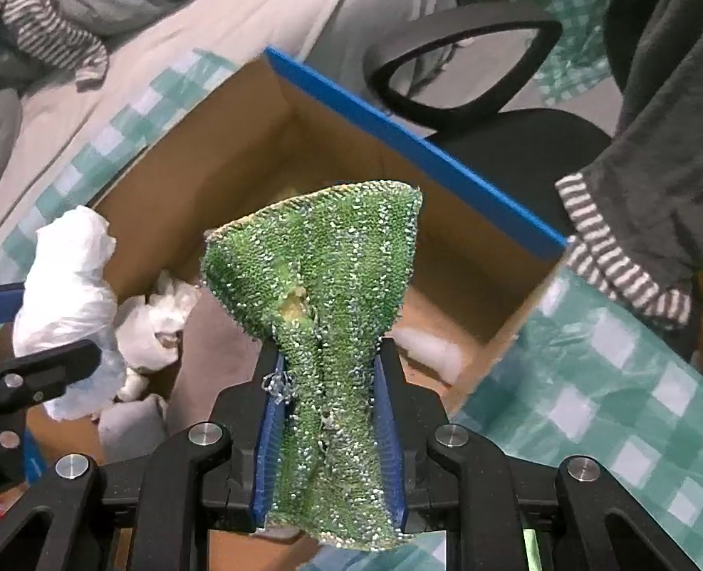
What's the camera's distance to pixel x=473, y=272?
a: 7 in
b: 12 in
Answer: b
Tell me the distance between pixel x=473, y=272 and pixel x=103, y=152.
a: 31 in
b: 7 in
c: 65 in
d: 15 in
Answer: d
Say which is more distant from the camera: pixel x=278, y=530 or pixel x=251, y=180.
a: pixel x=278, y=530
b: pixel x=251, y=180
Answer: b
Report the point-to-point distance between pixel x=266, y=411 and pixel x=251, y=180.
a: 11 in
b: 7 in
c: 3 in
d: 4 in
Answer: a
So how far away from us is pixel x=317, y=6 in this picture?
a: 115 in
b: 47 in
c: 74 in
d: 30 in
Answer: d
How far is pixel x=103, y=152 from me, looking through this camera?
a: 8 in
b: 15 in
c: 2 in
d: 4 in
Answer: b
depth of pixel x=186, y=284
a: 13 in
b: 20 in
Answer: a
